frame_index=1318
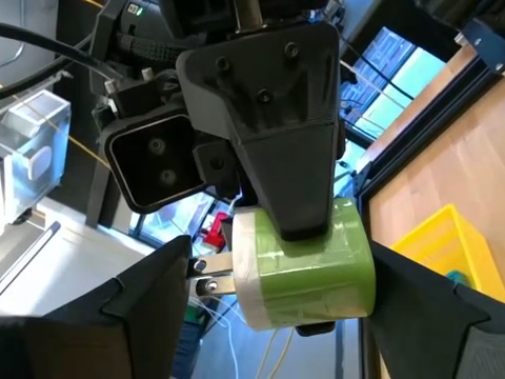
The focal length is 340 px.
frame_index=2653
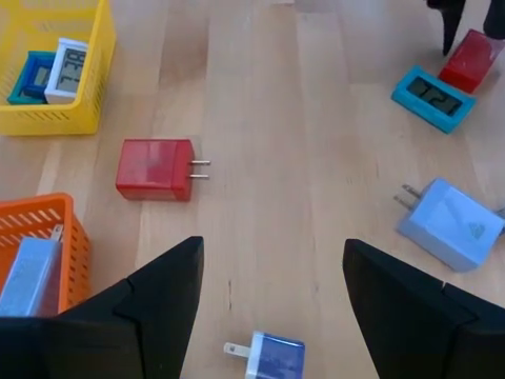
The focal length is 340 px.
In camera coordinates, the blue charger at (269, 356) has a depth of 20.9 cm.
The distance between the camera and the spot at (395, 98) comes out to 32.2 cm.
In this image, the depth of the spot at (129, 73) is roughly 34.0 cm.
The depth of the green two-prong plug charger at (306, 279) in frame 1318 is 8.5 cm.
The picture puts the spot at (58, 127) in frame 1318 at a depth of 326.6 cm.
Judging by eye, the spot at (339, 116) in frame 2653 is 31.8 cm from the camera.
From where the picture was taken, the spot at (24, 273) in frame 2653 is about 21.0 cm away.
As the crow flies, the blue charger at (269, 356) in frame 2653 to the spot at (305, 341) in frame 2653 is 4.1 cm.
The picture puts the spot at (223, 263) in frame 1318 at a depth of 9.7 cm.
